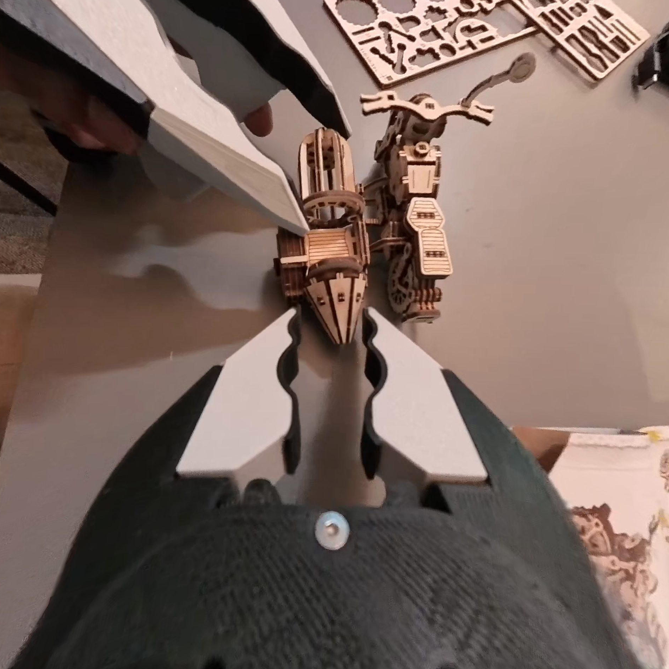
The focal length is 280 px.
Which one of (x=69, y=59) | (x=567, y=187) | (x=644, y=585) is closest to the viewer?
(x=69, y=59)

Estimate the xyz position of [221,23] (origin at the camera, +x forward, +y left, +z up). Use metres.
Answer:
(0.120, 0.048, 0.131)

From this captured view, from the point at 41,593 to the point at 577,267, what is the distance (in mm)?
347

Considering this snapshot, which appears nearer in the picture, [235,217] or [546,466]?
[546,466]

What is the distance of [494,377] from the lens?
173 mm

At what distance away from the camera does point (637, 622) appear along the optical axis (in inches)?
5.00

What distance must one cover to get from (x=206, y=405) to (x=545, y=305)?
0.684 feet

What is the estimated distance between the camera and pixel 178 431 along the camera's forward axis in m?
0.071

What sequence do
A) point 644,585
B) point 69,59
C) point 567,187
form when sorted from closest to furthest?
point 69,59 < point 644,585 < point 567,187

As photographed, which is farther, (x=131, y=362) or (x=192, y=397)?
(x=131, y=362)

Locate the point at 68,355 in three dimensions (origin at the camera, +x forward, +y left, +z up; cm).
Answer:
(14.8, 14.0, -1.1)

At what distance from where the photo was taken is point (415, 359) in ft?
0.319

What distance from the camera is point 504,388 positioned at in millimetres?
172

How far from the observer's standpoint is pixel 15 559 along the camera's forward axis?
0.420 feet

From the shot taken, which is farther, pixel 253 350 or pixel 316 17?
pixel 316 17

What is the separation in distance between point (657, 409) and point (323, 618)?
24.9cm

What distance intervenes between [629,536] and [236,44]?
0.286 m

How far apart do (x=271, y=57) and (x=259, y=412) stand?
15.2cm

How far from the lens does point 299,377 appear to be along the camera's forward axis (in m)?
0.160

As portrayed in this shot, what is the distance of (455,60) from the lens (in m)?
0.220

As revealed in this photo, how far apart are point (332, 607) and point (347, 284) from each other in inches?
4.45

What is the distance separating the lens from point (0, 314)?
21.8 cm

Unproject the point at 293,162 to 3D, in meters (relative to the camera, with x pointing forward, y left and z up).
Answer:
(0.188, 0.027, 0.114)
